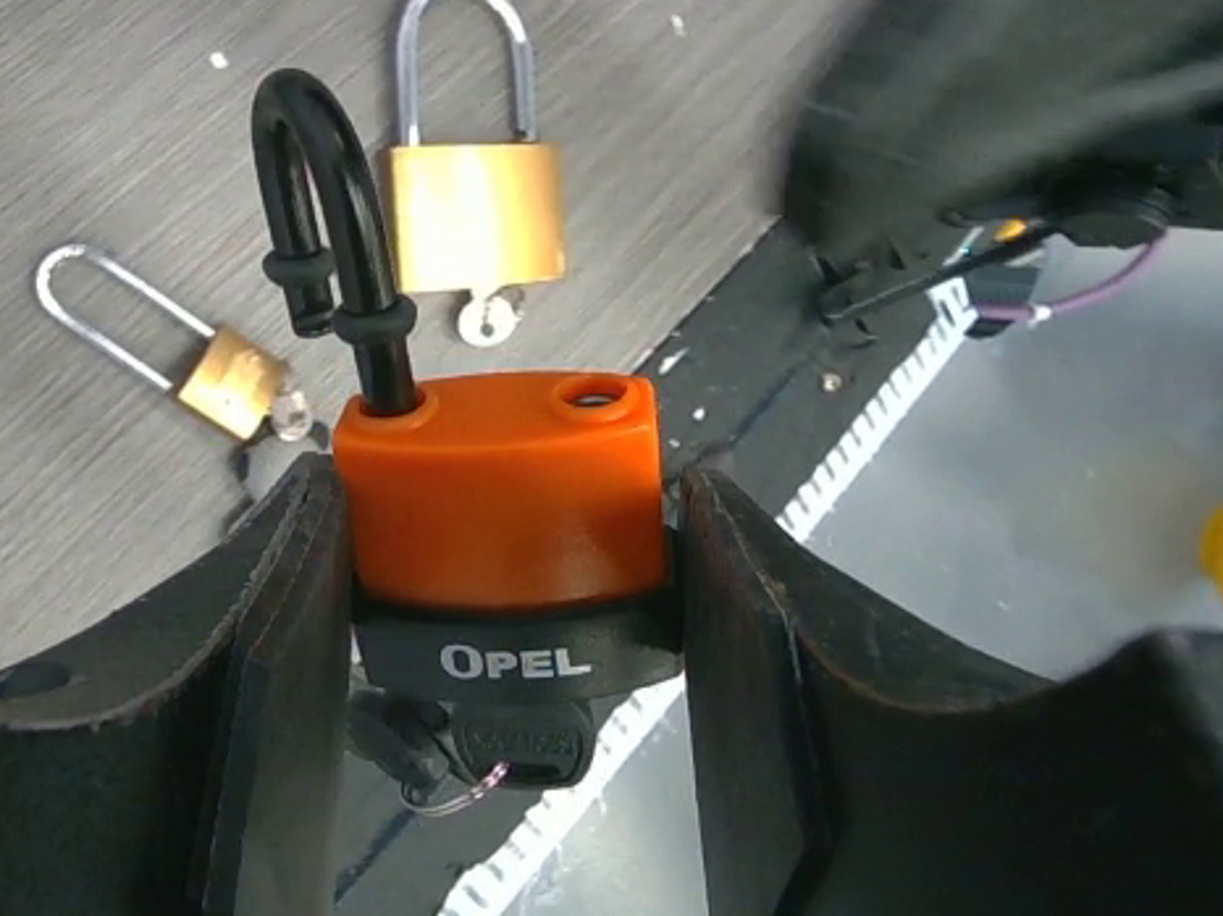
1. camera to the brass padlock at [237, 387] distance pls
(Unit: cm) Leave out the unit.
32.3
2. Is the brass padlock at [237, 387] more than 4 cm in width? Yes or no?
No
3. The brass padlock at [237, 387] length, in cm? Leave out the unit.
9.6
